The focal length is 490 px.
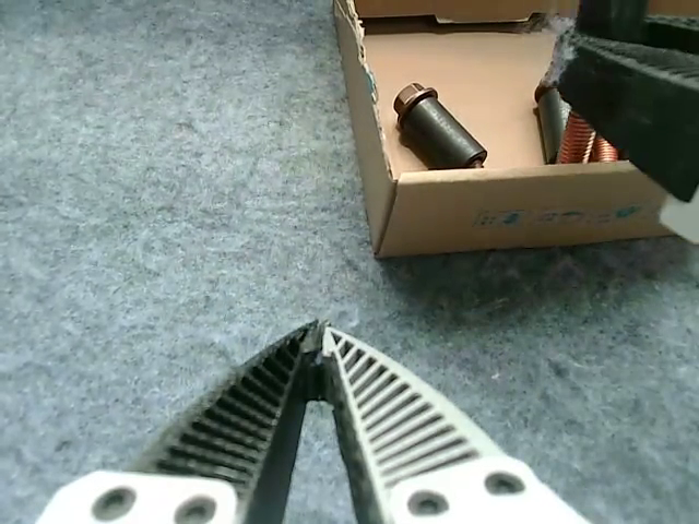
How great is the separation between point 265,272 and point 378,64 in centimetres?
12.2

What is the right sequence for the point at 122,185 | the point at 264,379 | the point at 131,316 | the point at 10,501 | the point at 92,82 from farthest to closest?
the point at 92,82
the point at 122,185
the point at 131,316
the point at 10,501
the point at 264,379

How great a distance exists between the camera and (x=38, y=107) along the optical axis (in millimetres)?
219

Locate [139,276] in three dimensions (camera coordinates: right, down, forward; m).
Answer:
(-0.079, 0.006, 0.185)

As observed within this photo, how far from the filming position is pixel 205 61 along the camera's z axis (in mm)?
238

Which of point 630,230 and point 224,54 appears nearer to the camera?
point 630,230

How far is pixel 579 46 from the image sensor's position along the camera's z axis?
0.447ft

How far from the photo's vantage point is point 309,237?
7.77 inches

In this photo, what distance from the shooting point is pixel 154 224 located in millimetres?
196

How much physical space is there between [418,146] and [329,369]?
12.9cm

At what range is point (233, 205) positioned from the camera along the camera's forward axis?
20.2 centimetres

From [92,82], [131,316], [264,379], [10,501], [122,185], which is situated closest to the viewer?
[264,379]

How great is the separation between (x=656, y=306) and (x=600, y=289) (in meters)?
0.022

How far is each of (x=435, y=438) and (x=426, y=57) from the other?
206mm

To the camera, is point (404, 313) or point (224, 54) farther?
point (224, 54)

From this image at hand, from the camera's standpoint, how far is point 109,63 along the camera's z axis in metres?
0.234

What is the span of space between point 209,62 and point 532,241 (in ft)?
0.560

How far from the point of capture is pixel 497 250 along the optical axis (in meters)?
0.200

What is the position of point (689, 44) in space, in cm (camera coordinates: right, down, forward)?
(9.8, -6.2, 14.0)

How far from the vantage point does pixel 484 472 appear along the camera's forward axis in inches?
3.05

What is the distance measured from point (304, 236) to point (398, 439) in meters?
0.118

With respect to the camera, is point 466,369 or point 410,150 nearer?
point 466,369

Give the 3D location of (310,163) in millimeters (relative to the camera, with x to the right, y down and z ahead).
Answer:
(-17, -43, 214)
